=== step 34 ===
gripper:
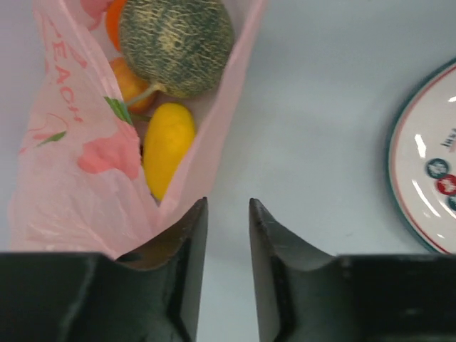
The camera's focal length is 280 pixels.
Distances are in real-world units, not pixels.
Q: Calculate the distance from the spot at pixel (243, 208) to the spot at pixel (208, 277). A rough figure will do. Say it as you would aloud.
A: ten centimetres
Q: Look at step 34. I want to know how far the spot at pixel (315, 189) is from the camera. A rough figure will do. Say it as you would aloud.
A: twenty-nine centimetres
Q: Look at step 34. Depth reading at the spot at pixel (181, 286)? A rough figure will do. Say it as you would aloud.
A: eight centimetres
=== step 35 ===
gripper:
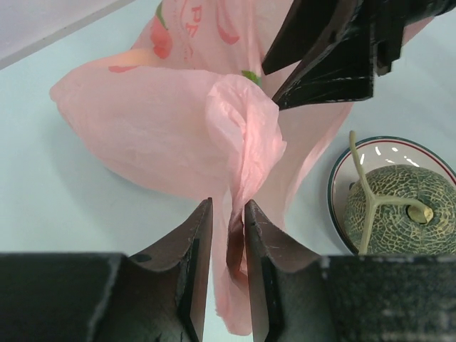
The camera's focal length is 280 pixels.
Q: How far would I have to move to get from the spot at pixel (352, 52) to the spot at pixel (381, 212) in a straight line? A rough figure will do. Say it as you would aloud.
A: sixteen centimetres
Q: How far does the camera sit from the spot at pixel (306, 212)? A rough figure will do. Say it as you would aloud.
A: thirty-seven centimetres
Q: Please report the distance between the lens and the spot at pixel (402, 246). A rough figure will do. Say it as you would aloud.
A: twenty-six centimetres
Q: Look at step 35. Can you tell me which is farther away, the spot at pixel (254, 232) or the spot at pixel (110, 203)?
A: the spot at pixel (110, 203)
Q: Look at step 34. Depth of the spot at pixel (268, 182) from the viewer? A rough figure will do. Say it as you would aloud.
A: thirty-one centimetres
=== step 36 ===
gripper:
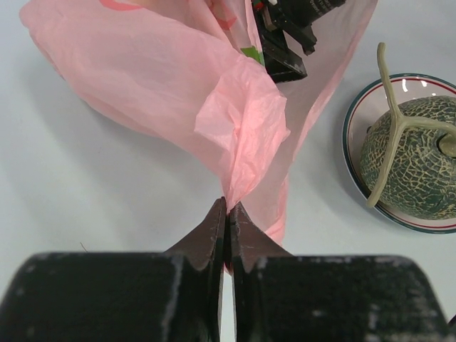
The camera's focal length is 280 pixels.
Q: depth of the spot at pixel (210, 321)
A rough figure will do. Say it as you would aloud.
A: seven centimetres
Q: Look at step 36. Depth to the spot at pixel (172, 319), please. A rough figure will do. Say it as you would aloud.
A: three centimetres
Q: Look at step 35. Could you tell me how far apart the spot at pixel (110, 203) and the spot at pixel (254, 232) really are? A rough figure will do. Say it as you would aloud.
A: thirty-one centimetres
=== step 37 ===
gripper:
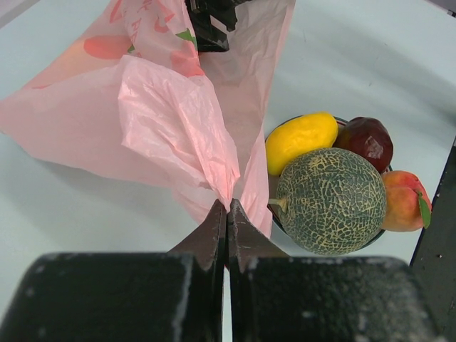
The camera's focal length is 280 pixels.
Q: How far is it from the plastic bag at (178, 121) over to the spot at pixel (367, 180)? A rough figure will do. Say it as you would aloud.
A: twenty-one centimetres
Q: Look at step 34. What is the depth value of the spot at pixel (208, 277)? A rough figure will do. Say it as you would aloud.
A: thirty-four centimetres
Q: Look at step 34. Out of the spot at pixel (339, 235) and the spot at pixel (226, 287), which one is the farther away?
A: the spot at pixel (226, 287)
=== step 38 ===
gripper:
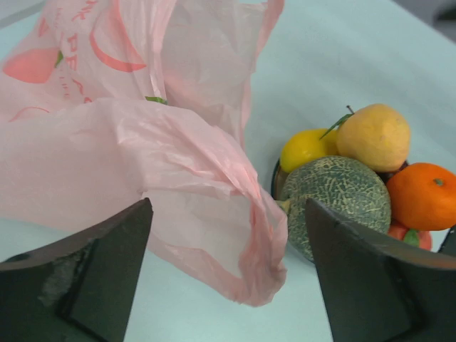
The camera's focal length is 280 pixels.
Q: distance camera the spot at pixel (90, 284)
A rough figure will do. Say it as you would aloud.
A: nine centimetres
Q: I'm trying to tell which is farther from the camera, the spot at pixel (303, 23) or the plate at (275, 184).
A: the spot at pixel (303, 23)
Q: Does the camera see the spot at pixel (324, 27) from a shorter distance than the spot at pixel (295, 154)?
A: no
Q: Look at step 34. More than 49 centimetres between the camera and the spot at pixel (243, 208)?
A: no
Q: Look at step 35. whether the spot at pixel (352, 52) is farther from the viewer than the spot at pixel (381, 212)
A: no
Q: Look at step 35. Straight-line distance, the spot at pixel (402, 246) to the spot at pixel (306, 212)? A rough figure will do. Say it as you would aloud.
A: thirteen centimetres
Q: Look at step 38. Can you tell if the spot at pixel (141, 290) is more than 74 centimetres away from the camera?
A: no
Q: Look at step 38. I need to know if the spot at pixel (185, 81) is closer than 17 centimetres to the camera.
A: no
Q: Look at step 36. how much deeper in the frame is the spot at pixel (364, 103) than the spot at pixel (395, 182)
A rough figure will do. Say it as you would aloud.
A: eleven centimetres
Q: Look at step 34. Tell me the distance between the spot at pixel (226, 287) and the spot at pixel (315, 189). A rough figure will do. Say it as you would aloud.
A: sixteen centimetres
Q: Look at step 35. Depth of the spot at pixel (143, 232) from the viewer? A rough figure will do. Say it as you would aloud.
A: thirty-five centimetres
